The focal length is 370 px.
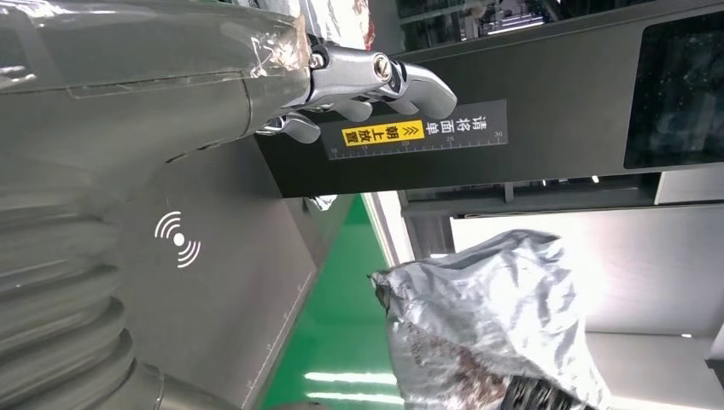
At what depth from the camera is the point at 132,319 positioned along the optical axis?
0.878 feet
